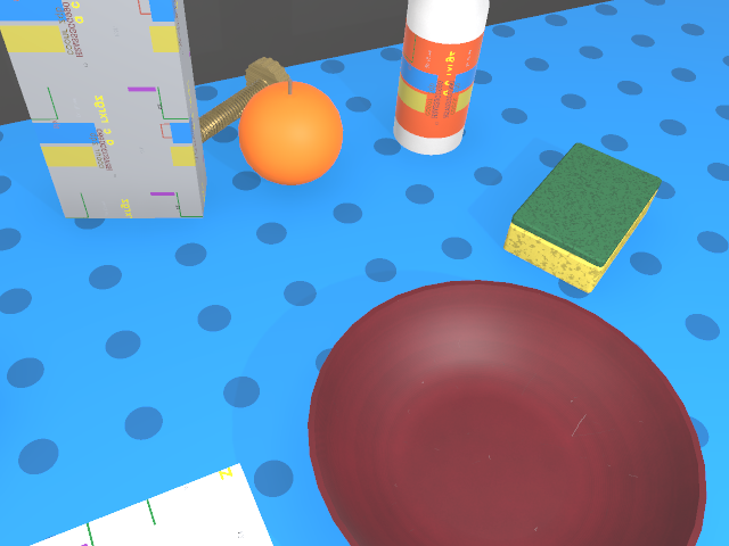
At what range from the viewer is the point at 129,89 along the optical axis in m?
0.395

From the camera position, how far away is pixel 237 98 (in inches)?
20.27

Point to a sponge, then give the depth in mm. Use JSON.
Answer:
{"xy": [581, 215], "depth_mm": 452}

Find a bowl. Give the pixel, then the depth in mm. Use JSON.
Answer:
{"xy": [500, 427], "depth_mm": 384}

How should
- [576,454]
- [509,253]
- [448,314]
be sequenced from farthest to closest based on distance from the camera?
[509,253] → [448,314] → [576,454]

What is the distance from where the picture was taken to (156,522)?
1.123 ft

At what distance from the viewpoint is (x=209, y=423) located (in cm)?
37.8

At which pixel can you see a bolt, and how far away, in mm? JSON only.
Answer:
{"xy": [235, 105], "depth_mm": 512}

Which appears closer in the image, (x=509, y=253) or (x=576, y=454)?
(x=576, y=454)

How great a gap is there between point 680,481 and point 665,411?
3.5 centimetres

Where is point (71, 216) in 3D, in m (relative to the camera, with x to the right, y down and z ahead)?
(-0.188, -0.036, 0.464)

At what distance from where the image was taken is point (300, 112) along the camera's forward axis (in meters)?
0.454

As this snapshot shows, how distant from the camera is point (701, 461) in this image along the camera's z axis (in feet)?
1.115

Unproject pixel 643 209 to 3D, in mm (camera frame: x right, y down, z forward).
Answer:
(171, -39, 465)

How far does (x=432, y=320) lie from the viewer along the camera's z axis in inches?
15.76

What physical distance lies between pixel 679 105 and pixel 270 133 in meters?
0.331

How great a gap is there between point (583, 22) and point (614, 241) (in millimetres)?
299

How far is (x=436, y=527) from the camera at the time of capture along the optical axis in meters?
0.347

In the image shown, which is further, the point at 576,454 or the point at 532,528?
the point at 576,454

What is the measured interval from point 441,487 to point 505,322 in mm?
97
